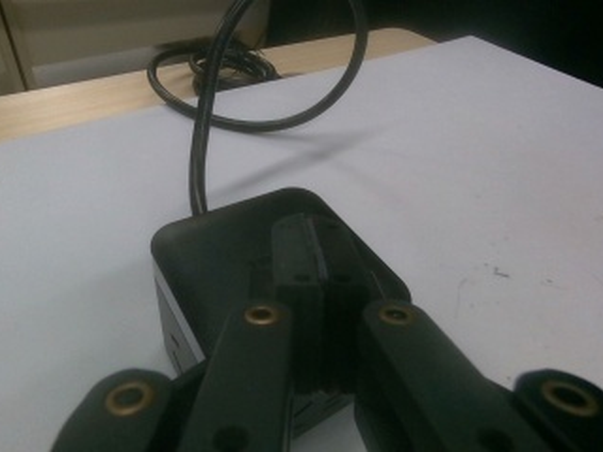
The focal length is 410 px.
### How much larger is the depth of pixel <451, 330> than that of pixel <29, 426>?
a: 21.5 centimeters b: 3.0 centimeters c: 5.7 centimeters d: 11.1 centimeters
c

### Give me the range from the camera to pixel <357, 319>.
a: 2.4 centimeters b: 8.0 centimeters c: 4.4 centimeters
b

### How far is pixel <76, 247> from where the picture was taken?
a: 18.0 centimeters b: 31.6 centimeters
a

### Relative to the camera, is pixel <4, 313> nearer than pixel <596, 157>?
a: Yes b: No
a

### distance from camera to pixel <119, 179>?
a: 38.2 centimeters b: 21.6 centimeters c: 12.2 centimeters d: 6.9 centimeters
b

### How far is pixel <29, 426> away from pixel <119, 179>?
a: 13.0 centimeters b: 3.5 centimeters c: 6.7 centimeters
a

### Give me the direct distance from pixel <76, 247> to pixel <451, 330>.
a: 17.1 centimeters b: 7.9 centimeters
a

